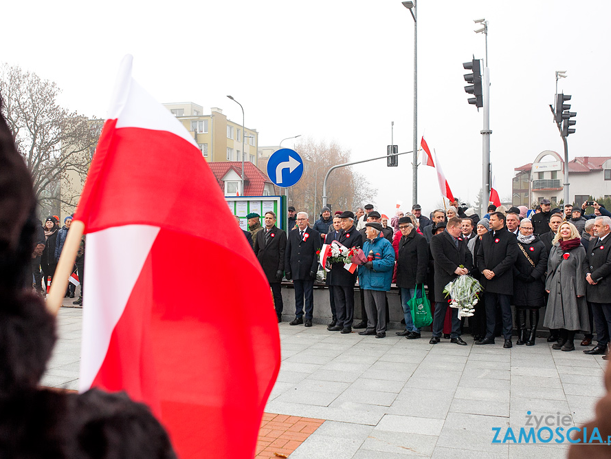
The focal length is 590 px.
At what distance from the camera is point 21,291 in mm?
1003

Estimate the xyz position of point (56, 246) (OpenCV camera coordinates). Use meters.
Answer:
(-6.78, 0.45, 15.93)

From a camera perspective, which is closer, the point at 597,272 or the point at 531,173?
the point at 597,272

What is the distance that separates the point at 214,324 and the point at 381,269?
854 cm

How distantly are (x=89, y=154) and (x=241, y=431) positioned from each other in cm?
3498

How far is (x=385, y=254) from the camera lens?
430 inches

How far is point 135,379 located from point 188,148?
1178mm

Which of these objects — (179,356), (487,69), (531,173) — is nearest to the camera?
(179,356)

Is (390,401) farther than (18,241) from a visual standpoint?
Yes

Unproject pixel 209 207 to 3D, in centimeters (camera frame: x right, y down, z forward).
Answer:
(-44, -10, 270)

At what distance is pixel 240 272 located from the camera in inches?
104

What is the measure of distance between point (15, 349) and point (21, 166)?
0.29m

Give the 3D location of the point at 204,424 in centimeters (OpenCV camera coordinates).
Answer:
(-40, 77, 231)

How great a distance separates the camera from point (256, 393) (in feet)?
8.14

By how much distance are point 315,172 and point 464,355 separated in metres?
60.6

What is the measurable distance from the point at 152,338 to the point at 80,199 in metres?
0.68

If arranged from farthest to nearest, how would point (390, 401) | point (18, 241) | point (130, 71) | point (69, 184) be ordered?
point (69, 184) → point (390, 401) → point (130, 71) → point (18, 241)

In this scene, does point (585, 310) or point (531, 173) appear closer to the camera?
point (585, 310)

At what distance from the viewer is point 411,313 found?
35.8 feet

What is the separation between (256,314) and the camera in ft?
8.58

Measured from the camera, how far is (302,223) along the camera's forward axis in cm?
1240

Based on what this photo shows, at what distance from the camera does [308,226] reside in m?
12.5

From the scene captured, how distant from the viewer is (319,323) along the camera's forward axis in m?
12.5
